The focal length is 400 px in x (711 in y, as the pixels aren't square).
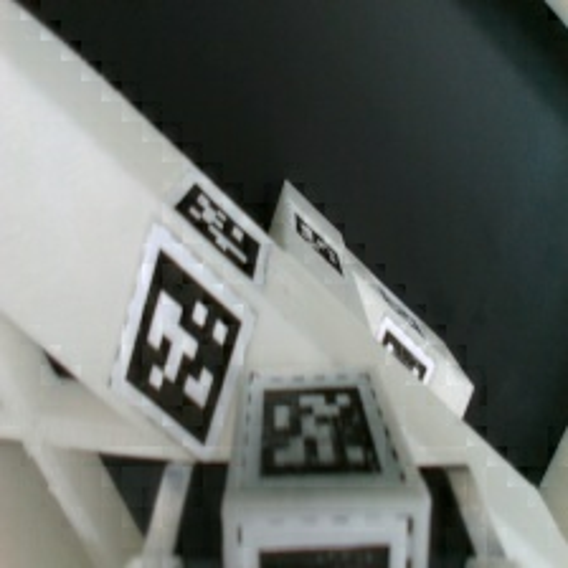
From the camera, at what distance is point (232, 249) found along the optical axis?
0.097 meters

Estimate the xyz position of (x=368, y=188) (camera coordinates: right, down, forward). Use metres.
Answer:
(0.037, -0.023, 0.184)

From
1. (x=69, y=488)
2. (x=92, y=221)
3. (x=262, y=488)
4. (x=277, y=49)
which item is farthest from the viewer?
(x=277, y=49)

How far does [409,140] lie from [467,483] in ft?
0.394

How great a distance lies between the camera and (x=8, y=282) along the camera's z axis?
0.092m

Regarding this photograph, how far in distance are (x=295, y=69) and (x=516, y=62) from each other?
9.5 centimetres

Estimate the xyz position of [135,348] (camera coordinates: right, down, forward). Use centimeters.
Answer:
(-3.6, 0.9, 9.4)

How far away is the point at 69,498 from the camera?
11.2 centimetres

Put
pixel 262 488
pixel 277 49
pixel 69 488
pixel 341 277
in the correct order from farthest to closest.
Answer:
pixel 277 49 > pixel 341 277 > pixel 69 488 > pixel 262 488

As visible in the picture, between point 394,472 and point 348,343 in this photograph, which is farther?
point 348,343

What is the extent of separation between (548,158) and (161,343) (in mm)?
175

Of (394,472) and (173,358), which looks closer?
(394,472)

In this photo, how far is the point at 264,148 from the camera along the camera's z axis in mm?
180

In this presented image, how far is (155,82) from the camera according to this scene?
17.5 centimetres

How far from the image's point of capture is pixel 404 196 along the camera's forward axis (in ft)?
0.606

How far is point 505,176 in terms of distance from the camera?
0.598 feet

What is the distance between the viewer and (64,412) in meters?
0.110

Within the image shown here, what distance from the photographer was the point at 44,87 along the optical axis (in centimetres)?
8.7

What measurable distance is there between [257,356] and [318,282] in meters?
0.036

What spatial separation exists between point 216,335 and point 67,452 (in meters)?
0.054

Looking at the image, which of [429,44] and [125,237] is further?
[429,44]

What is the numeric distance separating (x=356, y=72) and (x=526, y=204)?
3.39 inches

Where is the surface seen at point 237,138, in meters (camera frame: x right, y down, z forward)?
(-0.023, -0.036, 0.179)
